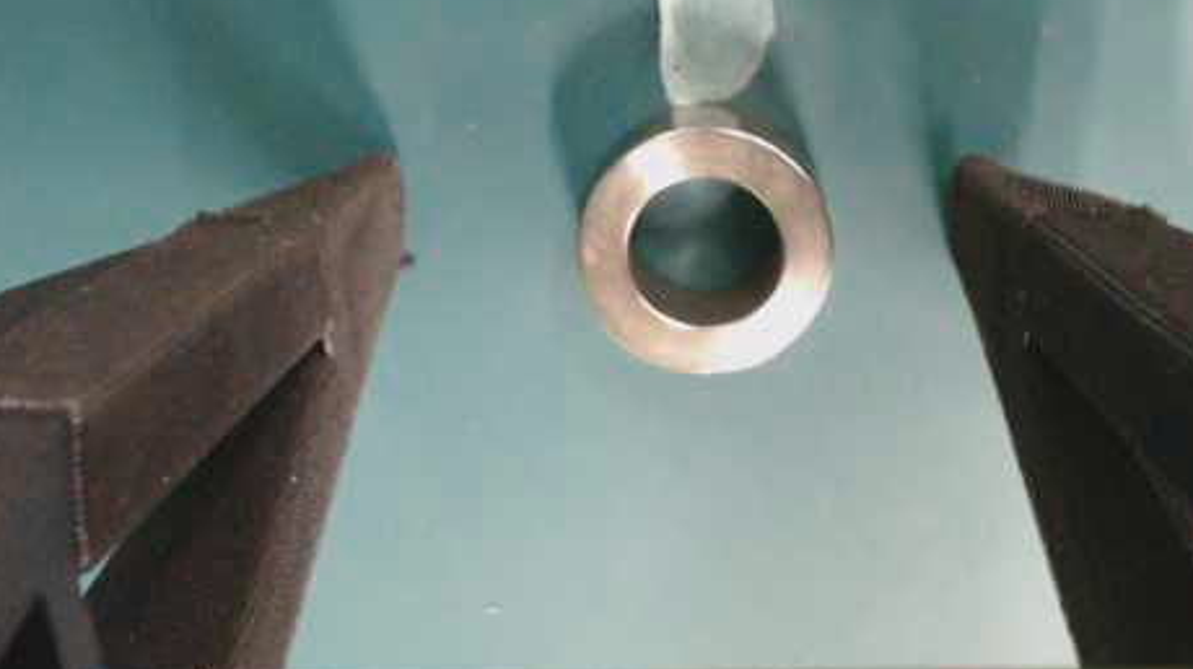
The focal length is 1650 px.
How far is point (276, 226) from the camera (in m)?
0.132
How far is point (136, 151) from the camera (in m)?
0.152
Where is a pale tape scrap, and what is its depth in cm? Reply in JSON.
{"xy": [711, 11], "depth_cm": 15.0}
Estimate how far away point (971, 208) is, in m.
0.158
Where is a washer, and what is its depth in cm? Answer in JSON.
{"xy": [706, 247], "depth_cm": 15.8}
